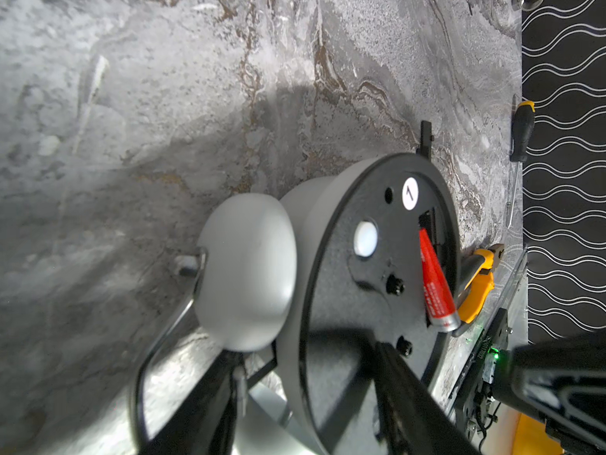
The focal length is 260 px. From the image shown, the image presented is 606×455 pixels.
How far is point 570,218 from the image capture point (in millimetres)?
482

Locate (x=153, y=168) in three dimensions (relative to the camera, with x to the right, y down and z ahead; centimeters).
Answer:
(-5.2, -1.9, 9.1)

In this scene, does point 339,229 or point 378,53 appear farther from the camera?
point 378,53

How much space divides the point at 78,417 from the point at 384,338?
4.11 inches

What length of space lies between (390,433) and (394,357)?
2.2cm

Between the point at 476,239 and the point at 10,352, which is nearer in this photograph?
the point at 10,352

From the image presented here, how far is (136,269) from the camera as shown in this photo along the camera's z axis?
3.59 inches

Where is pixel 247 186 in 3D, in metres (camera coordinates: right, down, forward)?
(-0.024, -0.017, 0.114)

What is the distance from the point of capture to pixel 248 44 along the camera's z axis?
10.7cm

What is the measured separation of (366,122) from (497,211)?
1.014 feet

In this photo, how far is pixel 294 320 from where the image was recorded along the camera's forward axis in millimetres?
81

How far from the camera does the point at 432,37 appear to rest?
203 mm

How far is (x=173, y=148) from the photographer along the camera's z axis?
0.308ft

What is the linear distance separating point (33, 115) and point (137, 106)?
25 millimetres

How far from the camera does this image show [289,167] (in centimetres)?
12.7

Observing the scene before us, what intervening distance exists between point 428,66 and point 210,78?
18.7 centimetres

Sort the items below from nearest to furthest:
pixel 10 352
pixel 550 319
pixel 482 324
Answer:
pixel 10 352, pixel 482 324, pixel 550 319

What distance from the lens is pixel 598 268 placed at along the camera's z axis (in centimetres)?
48.1

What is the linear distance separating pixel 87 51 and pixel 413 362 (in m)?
0.16

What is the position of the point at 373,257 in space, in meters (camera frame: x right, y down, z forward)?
(0.026, 0.010, 0.096)

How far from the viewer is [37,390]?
79 mm

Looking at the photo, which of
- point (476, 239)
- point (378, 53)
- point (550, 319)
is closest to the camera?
point (378, 53)
